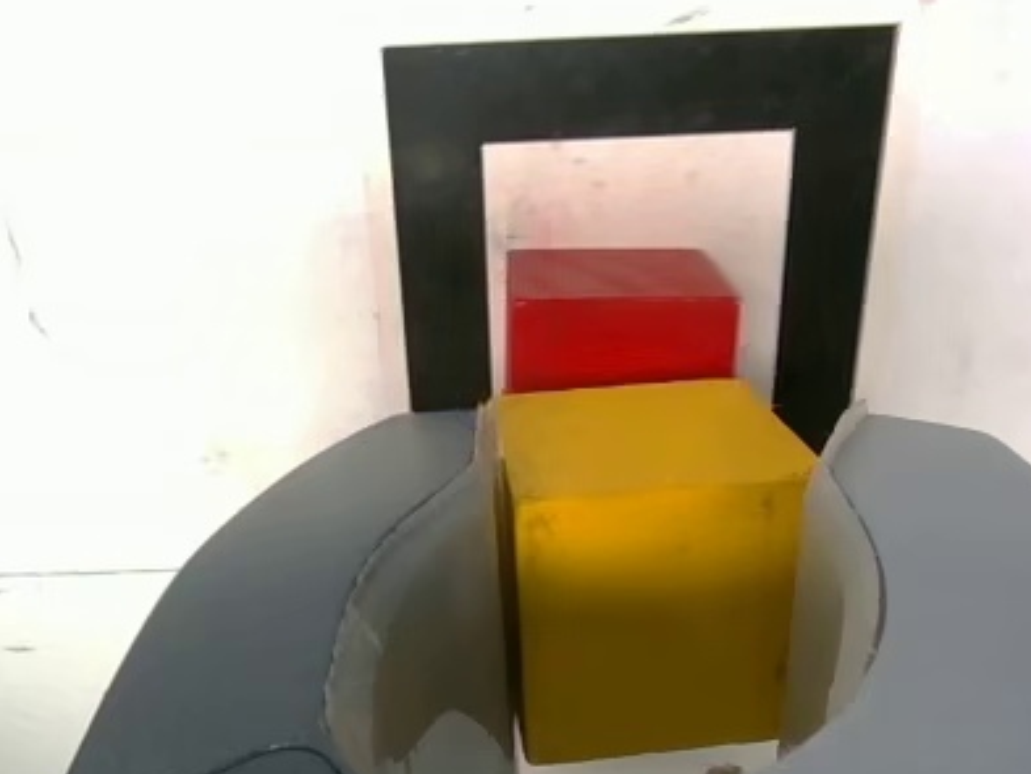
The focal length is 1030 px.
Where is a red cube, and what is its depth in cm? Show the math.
Position in the image: (620, 318)
Edge pixels: (507, 321), (741, 321)
Span in pixels = 741 − 507 = 234 px
Physical span ≈ 4.1 cm
Distance from the camera = focal length × physical span ÷ span in pixels = 1030 × 4.1 ÷ 234 = 18.0 cm
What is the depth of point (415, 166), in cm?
20.2
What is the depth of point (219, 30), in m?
0.190
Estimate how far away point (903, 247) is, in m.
0.211
